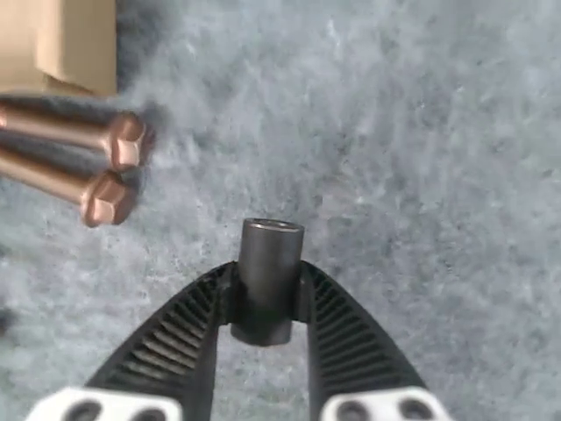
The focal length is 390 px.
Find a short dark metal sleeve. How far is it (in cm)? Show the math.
Location: (272, 243)
Opposite edges: (239, 280), (296, 285)
Size in the image = sqrt((296 - 239)^2 + (285 - 280)^2) = 57 px
Physical size: about 1.7 cm
Distance = focal length * physical size / size in the image = 390 * 1.7 / 57 = 11.6 cm
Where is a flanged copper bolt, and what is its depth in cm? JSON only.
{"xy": [106, 201], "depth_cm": 12.8}
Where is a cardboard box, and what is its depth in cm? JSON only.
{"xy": [57, 43], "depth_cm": 9.4}
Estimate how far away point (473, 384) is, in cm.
15.7
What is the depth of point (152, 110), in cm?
14.2
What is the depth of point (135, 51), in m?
0.14
